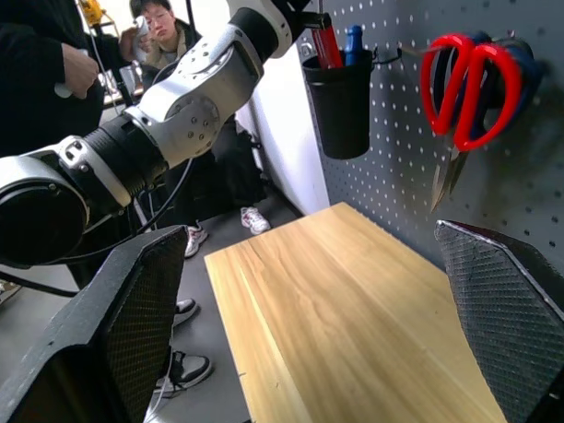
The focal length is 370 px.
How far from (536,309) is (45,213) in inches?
10.34

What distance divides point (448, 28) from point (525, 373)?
0.351 meters

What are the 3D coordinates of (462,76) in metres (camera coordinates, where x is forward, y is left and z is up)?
(0.272, -0.135, 0.102)

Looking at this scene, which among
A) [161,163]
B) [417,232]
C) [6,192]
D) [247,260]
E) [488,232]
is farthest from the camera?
[247,260]

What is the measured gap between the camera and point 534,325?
2.57 inches

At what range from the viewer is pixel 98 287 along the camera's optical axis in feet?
0.218

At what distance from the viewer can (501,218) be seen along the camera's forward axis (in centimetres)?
35.7

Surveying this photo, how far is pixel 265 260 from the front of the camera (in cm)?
62.3

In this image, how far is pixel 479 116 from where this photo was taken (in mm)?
283

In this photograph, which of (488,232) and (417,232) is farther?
(417,232)

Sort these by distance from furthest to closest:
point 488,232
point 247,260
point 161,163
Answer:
point 247,260 > point 161,163 > point 488,232

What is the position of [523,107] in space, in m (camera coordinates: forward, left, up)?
(0.261, -0.174, 0.075)

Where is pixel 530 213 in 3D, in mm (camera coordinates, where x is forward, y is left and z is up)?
(322, -221, -2)

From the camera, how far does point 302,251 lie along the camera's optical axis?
619 mm

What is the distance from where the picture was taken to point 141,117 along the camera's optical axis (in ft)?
0.920

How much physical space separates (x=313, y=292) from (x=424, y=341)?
165mm

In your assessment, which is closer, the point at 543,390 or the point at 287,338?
the point at 543,390

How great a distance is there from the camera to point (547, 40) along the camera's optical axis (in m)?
0.257

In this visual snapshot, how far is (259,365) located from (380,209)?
0.337 meters

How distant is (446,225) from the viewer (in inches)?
3.96

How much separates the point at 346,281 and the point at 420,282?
99mm

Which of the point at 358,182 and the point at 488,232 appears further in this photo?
the point at 358,182

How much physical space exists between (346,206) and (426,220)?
0.220 metres
